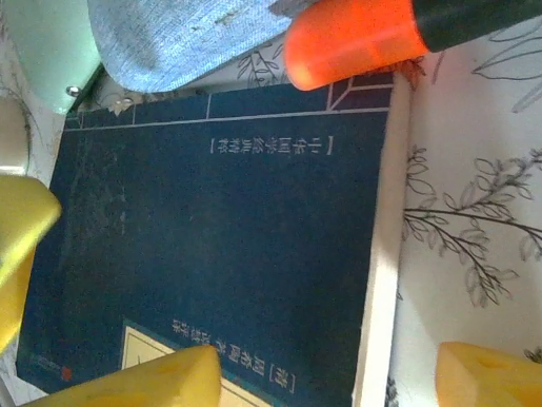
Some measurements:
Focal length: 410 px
Trimming one side off the image so that the black-and-orange pen at (x=404, y=14) stays in, which side goes, the left or right? left
Is the black-and-orange pen at (x=404, y=14) lost if only the left half of the frame is kept? yes
